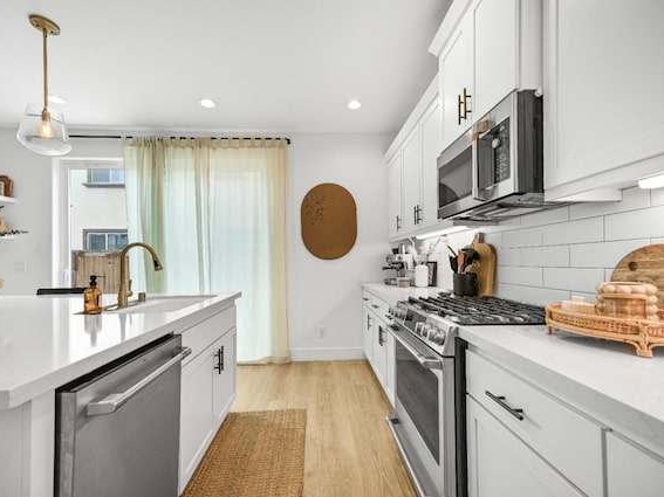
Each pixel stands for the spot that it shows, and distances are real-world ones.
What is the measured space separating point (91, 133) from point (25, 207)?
1118 millimetres

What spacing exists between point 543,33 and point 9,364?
1842 millimetres

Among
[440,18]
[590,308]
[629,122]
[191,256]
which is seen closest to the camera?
[629,122]

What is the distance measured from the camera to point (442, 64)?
1957 millimetres

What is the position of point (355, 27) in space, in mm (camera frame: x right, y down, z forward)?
(148, -1433, 2146)

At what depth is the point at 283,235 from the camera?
12.0ft

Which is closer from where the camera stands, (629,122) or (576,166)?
(629,122)

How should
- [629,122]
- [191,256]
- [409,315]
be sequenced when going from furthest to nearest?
[191,256] → [409,315] → [629,122]

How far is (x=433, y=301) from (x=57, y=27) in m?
2.87

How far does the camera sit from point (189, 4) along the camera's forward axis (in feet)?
6.27

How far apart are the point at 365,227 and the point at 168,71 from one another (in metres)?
2.43

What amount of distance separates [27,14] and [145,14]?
71 cm

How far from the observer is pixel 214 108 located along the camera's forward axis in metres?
3.20

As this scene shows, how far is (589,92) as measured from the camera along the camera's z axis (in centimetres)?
99

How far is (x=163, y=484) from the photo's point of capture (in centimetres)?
116

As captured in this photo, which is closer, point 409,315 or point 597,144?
point 597,144

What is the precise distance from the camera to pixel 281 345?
3624 mm

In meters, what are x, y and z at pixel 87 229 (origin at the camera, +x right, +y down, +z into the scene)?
(-2.88, -0.22, 3.80)

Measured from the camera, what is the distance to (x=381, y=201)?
390 centimetres

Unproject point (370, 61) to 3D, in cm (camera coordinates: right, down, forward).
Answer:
(29, -142, 252)

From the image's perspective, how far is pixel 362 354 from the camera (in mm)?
3791

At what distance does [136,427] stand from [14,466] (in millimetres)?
378

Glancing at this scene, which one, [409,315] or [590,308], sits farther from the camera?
[409,315]
